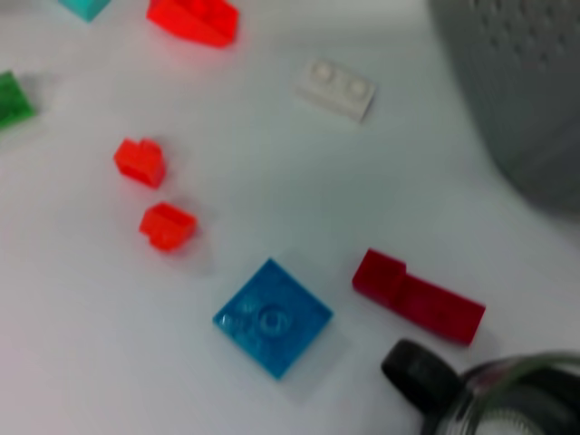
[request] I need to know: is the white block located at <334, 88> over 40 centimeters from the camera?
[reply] no
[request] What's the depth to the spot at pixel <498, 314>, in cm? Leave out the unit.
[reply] 22.0
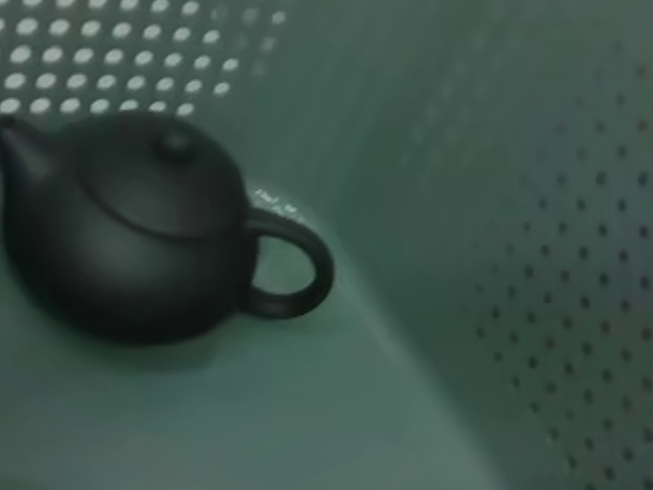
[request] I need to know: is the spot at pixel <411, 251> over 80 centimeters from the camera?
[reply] no
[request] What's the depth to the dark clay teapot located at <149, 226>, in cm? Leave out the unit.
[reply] 35.1
